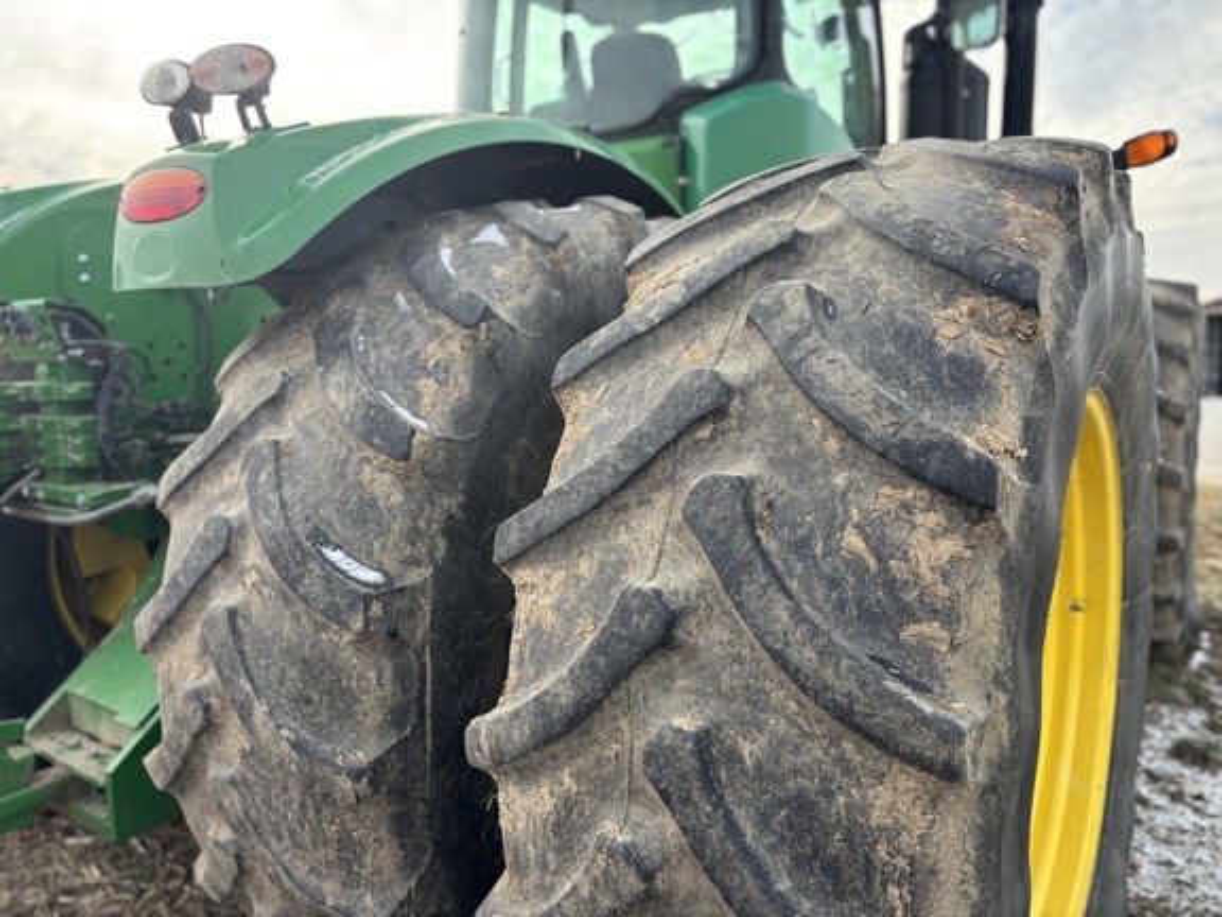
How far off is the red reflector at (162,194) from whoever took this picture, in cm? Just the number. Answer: 259.3
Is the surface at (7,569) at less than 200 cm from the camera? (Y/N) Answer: N
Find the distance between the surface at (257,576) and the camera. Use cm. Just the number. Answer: 244.7
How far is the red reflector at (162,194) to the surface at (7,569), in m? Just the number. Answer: 1.507
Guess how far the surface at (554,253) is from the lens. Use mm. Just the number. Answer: 2649
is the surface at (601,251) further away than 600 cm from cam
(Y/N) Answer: N
